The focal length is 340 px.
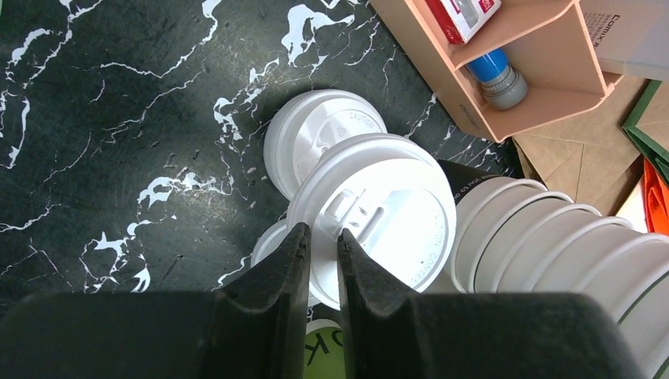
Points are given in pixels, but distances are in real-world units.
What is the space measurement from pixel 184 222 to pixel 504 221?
21.4cm

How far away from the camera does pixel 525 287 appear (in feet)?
0.545

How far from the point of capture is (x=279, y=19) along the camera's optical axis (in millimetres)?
226

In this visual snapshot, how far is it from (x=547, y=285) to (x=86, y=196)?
0.271 meters

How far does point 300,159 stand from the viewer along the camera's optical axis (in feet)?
0.739

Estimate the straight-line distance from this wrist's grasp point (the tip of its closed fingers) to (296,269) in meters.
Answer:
0.054

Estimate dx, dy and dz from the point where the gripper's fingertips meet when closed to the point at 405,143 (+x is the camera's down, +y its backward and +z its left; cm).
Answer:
(-4.0, -0.5, -3.7)

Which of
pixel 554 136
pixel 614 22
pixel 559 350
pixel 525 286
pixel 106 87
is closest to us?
pixel 559 350

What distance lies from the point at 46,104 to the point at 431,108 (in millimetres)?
275

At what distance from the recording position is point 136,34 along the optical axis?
0.199 m

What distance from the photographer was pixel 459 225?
0.209m

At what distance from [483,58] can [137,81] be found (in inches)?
9.83

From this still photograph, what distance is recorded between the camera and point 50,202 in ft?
0.704

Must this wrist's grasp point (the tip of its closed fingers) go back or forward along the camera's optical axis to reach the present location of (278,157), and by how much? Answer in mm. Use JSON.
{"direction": "forward", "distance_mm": 85}

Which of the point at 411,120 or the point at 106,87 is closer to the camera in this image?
the point at 106,87

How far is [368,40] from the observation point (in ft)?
0.833

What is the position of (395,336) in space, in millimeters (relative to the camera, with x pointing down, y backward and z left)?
(18, -42, -8)

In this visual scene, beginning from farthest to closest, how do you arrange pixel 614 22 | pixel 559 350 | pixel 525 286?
pixel 614 22 → pixel 525 286 → pixel 559 350

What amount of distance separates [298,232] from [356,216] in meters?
0.030

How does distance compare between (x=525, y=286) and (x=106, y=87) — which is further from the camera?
(x=106, y=87)

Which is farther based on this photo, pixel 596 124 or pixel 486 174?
pixel 596 124

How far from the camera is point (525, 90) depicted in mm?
284

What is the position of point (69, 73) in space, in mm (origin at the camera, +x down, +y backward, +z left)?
(-69, -195, 150)

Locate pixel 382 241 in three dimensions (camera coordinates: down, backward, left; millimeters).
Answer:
(23, -161, -25)

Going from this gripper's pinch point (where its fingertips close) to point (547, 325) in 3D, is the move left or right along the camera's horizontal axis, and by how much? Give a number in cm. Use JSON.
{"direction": "right", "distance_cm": 2.3}

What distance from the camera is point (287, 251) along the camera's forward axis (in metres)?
0.111

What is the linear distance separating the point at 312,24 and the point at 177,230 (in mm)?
176
